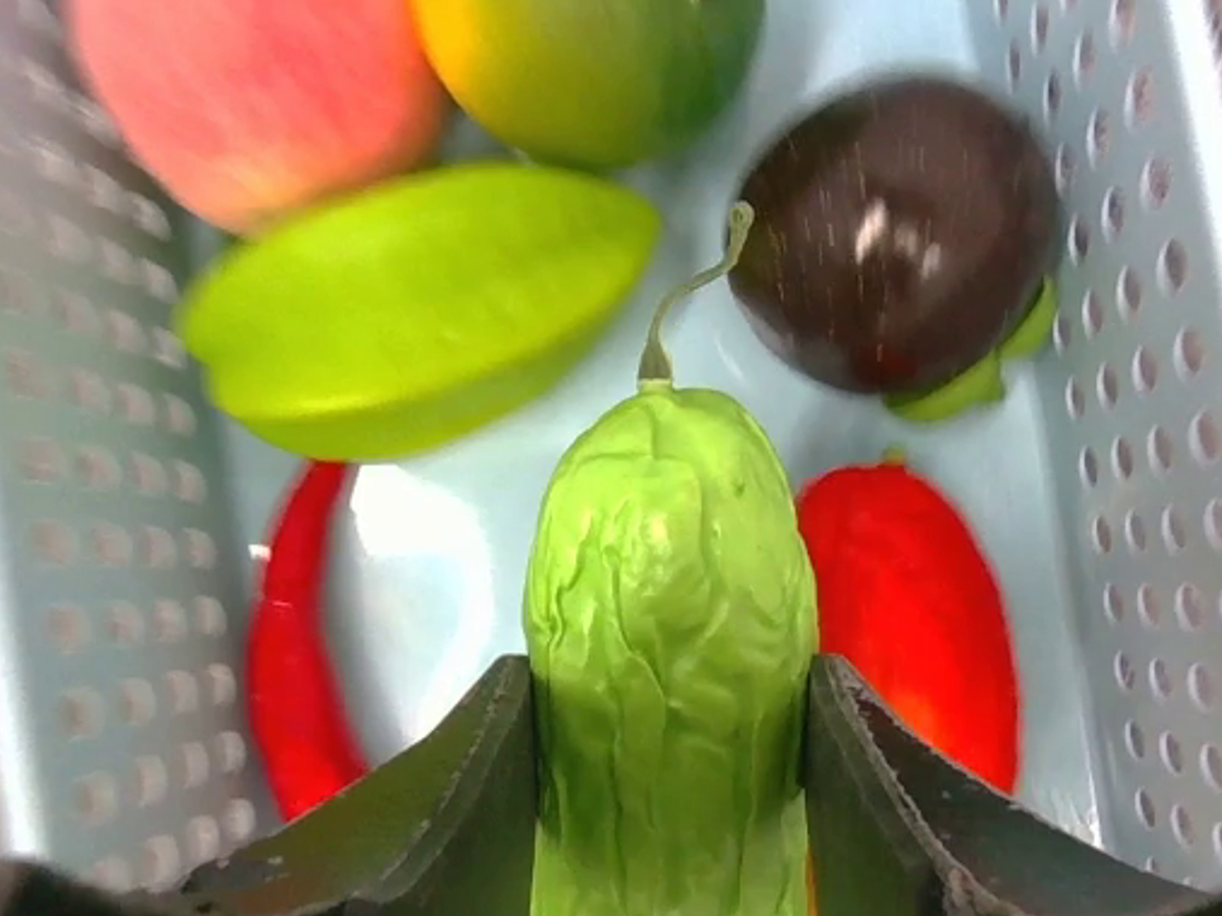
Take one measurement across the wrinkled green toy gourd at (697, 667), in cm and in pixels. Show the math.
Physical size ≈ 3.5 cm
Edge pixels: (531, 667), (808, 667)
Size in the image = 808 − 531 = 277 px
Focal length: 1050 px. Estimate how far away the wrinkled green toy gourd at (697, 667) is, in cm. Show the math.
Distance = focal length × physical size / size in the image = 1050 × 3.5 / 277 = 13.3 cm
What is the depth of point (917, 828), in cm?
8.4
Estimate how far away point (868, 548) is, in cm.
20.1
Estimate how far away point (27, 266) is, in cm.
18.2
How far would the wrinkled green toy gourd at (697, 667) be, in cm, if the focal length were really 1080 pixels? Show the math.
Distance = focal length × physical size / size in the image = 1080 × 3.5 / 277 = 13.6 cm
